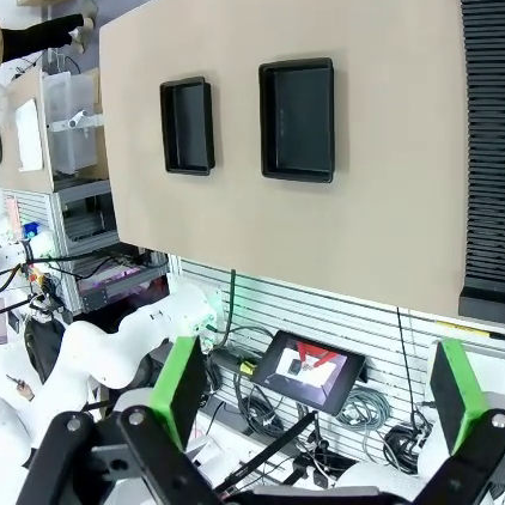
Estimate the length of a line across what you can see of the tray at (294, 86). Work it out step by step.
Actual size ≈ 19.1 cm
Edge pixels: (296, 60), (298, 180)
Size in pixels = sqrt((298 - 296)^2 + (180 - 60)^2) = 120 px
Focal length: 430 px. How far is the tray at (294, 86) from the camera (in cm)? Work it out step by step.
Depth = focal length * actual size / size in pixels = 430 * 19.1 / 120 = 68.4 cm
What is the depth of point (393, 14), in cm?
54.7
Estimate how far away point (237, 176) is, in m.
0.795
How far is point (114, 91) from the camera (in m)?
0.974
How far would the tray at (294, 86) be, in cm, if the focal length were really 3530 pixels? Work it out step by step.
Depth = focal length * actual size / size in pixels = 3530 * 19.1 / 120 = 561.9 cm
